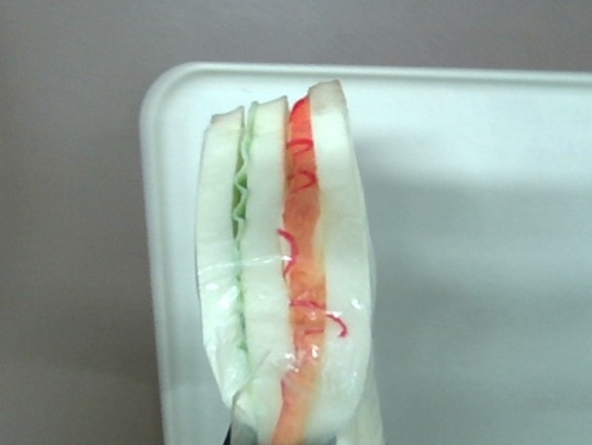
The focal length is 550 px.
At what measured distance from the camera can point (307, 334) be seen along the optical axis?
0.131 meters

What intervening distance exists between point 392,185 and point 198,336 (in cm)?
14.7

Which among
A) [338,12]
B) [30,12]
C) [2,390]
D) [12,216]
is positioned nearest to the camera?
[338,12]

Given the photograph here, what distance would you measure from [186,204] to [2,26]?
13.3 centimetres

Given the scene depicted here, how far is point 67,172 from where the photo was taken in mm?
321

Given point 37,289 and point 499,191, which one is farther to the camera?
point 37,289

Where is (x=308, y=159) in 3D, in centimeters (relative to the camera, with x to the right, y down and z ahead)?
(0.4, -1.7, 15.0)

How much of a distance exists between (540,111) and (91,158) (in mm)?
244

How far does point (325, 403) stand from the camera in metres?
0.126

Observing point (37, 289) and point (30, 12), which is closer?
point (30, 12)

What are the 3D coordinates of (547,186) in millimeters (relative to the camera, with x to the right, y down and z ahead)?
(134, -19, 287)

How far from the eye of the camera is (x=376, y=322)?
1.045 ft

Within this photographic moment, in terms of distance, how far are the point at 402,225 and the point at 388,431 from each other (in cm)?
13.4

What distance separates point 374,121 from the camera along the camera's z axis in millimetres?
291

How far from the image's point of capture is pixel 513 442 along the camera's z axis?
32.7 centimetres

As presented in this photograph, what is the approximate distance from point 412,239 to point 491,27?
0.115 m

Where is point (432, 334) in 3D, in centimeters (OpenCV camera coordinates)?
(8.0, 6.6, 31.6)

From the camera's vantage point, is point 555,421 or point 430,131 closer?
point 430,131

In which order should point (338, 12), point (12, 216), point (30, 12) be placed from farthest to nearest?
1. point (12, 216)
2. point (30, 12)
3. point (338, 12)

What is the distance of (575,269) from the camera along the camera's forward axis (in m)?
0.296

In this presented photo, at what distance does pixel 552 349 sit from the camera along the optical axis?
0.309 metres

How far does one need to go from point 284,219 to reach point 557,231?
20.9 cm

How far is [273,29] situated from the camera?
28.7 cm
